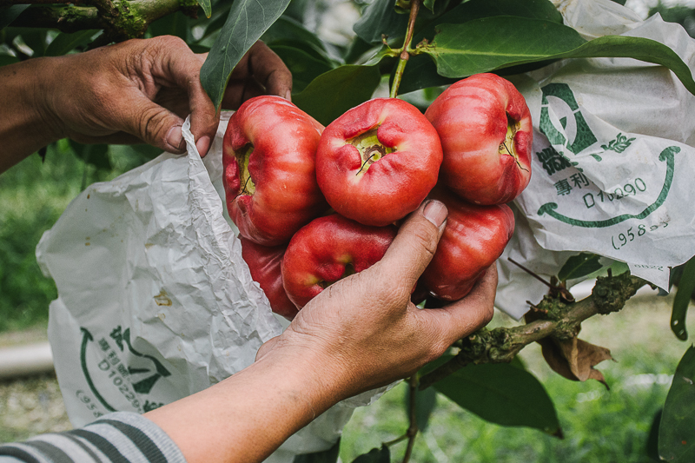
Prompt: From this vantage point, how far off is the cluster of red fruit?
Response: 38.5 cm.

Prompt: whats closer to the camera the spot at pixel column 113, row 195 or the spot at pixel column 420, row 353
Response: The spot at pixel column 420, row 353.

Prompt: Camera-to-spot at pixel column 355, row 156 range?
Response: 39.0 cm.

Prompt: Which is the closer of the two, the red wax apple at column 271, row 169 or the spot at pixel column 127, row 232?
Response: The red wax apple at column 271, row 169.

